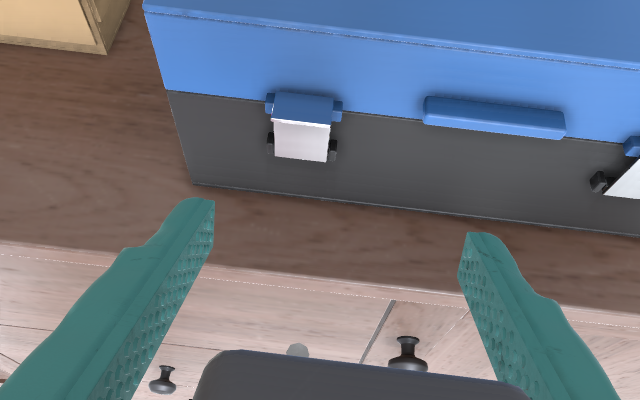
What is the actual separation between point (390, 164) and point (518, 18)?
0.354 feet

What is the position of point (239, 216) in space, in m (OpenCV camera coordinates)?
(-0.054, 0.011, 0.347)

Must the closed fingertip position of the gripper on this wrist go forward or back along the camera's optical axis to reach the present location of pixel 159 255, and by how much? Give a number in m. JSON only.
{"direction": "back", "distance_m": 0.042}

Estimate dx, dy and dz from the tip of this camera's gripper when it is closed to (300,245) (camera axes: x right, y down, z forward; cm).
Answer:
(-1.9, 1.7, 17.1)

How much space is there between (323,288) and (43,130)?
23.2 centimetres

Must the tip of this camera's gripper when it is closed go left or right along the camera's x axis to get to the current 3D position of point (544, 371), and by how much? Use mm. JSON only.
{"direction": "right", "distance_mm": 39}

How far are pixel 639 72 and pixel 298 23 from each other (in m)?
0.155

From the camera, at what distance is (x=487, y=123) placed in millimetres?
252

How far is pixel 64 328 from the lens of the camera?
98 mm

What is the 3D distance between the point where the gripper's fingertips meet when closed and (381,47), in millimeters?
108

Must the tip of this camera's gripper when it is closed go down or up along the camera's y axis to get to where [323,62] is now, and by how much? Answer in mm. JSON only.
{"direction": "up", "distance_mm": 78}

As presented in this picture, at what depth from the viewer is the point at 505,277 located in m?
0.137

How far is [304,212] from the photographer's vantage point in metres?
0.352

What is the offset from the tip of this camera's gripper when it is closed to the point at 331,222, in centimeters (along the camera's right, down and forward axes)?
(0.2, 0.3, 18.1)

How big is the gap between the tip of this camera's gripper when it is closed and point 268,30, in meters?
0.114

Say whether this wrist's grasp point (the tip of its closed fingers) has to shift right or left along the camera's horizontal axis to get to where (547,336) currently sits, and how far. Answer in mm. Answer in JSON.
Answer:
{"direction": "right", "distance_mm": 44}

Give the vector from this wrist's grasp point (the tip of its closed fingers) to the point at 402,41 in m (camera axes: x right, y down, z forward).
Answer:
(0.031, -0.084, 0.063)

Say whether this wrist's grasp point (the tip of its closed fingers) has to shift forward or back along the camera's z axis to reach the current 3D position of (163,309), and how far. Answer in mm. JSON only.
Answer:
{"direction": "back", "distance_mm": 48}

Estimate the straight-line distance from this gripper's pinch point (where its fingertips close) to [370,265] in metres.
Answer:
0.171

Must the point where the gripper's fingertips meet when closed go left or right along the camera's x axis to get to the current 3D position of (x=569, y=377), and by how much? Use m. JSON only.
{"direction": "right", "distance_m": 0.043}
